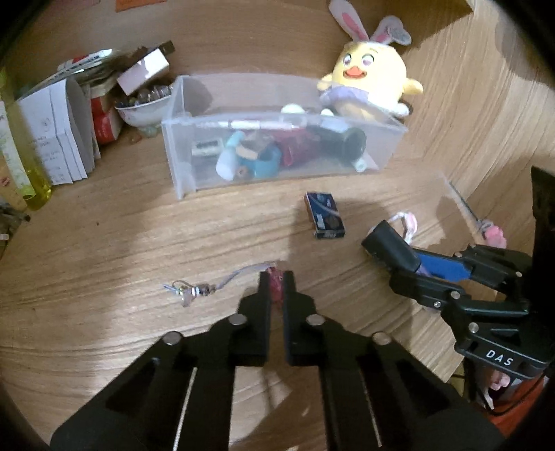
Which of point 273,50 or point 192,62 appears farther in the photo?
point 273,50

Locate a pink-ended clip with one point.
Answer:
[493, 234]

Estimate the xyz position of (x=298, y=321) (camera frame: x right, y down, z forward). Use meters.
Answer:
(0.009, 0.040, 0.082)

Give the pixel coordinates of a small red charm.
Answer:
[276, 282]

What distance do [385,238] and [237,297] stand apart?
0.109 meters

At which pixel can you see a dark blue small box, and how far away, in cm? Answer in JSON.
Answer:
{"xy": [324, 215], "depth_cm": 18.3}

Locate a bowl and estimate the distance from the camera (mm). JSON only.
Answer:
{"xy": [142, 111], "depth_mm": 210}

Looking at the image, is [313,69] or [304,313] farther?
[313,69]

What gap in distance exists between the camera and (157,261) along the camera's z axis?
5.52 inches

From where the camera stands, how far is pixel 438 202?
0.822ft

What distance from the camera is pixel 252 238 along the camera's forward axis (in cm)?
16.6

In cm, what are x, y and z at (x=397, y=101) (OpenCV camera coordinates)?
(22.0, -22.4, 29.5)

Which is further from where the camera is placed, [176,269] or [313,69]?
[313,69]

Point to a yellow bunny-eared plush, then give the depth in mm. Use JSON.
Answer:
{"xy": [368, 87], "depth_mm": 278}

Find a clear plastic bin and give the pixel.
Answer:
[180, 173]

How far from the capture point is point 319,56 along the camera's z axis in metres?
0.333

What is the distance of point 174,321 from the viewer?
4.57 inches

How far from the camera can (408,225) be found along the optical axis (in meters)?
0.188

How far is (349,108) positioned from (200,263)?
0.310 meters

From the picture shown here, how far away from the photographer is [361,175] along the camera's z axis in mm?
248

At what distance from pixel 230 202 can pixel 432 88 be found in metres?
0.418

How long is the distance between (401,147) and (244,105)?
296mm

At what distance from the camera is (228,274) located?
0.144 m
